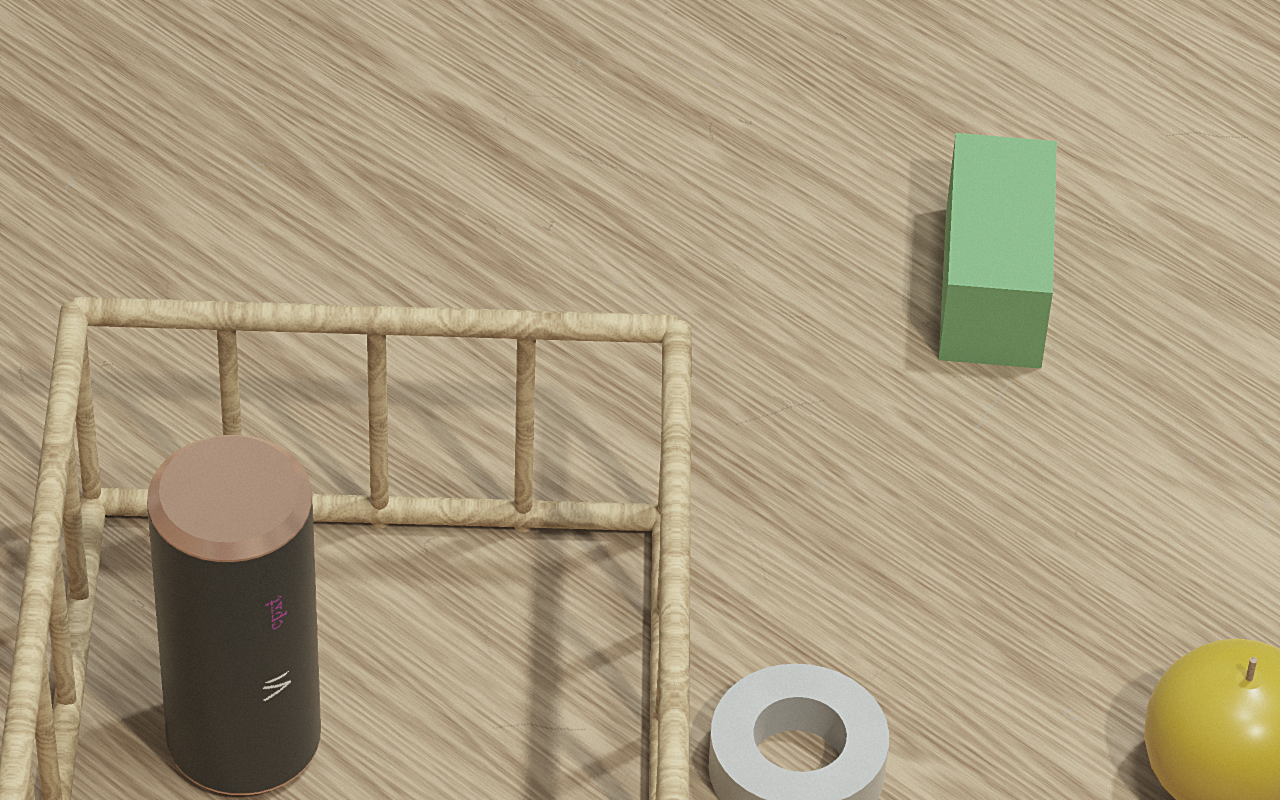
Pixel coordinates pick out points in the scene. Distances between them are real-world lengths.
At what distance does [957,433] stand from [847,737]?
0.536 ft

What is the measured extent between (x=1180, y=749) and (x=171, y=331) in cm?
41.8

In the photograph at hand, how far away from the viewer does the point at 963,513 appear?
5.222 ft

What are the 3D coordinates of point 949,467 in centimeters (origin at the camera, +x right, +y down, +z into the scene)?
(11.3, 2.5, 160.6)

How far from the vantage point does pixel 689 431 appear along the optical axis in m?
1.468

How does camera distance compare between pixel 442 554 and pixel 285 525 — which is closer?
pixel 285 525

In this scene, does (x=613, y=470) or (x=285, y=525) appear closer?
(x=285, y=525)

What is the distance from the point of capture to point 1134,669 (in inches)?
60.89

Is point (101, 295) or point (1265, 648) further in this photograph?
point (101, 295)

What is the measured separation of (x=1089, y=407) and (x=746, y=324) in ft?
0.434

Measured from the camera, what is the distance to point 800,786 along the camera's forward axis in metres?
1.484

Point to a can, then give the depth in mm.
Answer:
(236,612), 1419 mm

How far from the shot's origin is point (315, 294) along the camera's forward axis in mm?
1653

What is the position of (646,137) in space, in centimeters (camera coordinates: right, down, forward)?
(0.3, -10.2, 171.4)

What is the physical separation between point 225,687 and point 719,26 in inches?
16.85

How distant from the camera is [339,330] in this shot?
4.911ft

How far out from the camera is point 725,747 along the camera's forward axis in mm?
1494

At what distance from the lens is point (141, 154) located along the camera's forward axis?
169.9 cm
